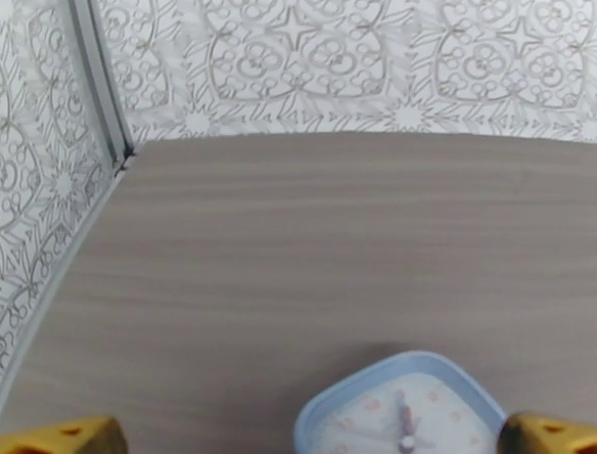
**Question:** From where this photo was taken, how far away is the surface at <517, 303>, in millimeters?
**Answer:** 261 millimeters

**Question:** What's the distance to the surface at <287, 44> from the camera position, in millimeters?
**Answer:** 417 millimeters

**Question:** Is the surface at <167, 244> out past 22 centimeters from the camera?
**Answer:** yes

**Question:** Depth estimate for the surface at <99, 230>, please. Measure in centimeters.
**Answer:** 35.6 centimeters

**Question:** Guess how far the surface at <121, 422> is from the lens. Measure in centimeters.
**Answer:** 21.8 centimeters

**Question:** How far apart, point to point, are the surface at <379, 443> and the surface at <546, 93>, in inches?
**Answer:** 16.8 inches

